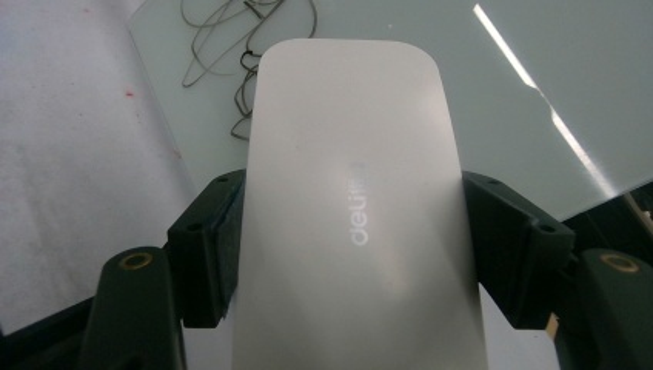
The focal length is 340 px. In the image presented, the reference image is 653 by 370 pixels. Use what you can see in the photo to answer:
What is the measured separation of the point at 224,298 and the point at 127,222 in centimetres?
10.6

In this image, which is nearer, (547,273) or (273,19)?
(547,273)

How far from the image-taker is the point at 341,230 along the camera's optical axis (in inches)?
3.39

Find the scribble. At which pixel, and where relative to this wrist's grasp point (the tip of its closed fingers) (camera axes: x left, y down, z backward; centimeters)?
[248,47], offset (4.8, -8.0, -5.9)

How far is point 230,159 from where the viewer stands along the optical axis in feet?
0.570

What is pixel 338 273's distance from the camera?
8.4 cm

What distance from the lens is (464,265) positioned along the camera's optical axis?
87 mm

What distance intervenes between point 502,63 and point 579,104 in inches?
1.17

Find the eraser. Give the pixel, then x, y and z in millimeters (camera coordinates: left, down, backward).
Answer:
(354, 208), at (-8, 6, -88)

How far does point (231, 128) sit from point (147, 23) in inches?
3.66

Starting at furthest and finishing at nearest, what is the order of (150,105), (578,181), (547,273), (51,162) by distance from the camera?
(150,105) → (51,162) → (578,181) → (547,273)

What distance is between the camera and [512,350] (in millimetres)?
297

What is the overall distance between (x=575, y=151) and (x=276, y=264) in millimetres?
109

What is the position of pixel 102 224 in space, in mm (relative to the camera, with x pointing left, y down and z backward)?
(99, 17, -148)

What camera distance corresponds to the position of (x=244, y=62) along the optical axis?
0.566 ft

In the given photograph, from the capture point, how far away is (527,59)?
123 millimetres

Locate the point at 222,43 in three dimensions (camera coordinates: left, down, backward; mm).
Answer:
(55, -76, -178)

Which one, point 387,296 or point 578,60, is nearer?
point 387,296

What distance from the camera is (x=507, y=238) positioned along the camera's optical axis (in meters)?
0.078
